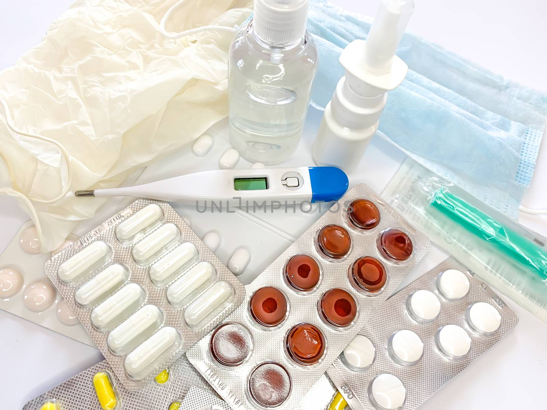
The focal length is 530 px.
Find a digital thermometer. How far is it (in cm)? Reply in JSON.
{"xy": [242, 186], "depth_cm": 23.8}
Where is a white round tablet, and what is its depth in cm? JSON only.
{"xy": [359, 353], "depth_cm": 22.2}
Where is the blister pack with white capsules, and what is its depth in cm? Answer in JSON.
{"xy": [144, 289], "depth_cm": 22.6}
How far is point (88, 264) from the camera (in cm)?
22.4
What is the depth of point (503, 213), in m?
0.246
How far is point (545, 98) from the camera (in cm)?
26.5
